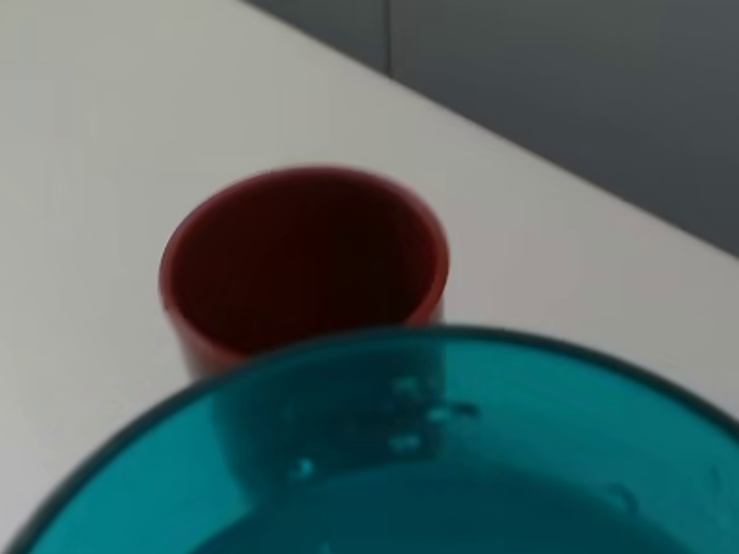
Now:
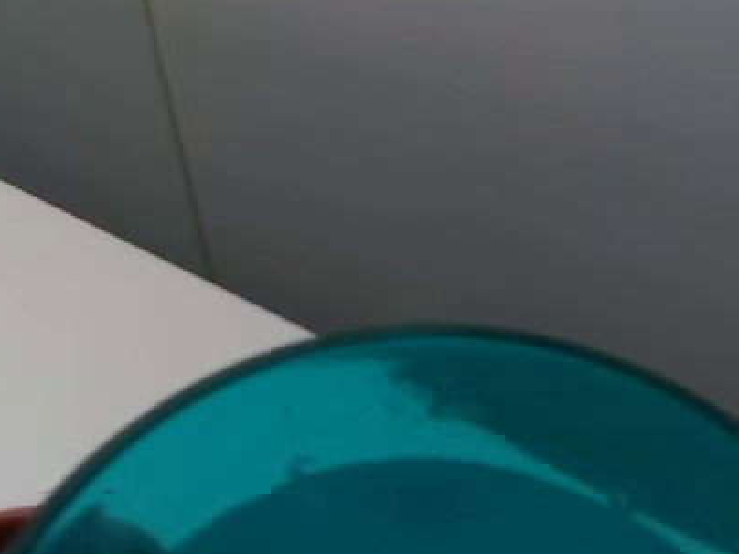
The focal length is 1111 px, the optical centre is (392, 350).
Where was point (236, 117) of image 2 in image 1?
out of view
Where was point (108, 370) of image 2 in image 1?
[345, 138]
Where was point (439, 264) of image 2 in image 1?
[616, 123]
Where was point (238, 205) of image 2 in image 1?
[437, 67]
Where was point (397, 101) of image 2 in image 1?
out of view
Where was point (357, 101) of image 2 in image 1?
out of view
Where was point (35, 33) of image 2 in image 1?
out of view
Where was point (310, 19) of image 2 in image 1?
out of view
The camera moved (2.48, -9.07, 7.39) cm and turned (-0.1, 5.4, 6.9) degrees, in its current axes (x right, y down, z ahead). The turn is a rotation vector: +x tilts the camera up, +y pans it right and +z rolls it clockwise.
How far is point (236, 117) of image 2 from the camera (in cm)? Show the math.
Match in image 1: out of view, so can't triangulate
Depth ≈ 53.5 cm
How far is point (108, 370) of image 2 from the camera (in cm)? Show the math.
Match in image 1: (345, 138)
Lens distortion: small
Without the rotation = (345, 138) rotated by (0.1, -5.4, -6.9) degrees = (214, 148)
Parallax in y = 148 - 370 = -222 px
Pixels from centre = 148 - 350 = -202 px
Depth = (focal length * move down - pixels from centre * move ahead) / parallax = (1111 * (-9.07) - (-202) * 7.39) / (-222) = (-10076.77 - (-1492.78)) / (-222) = -8583.99 / (-222) = 38.7 cm
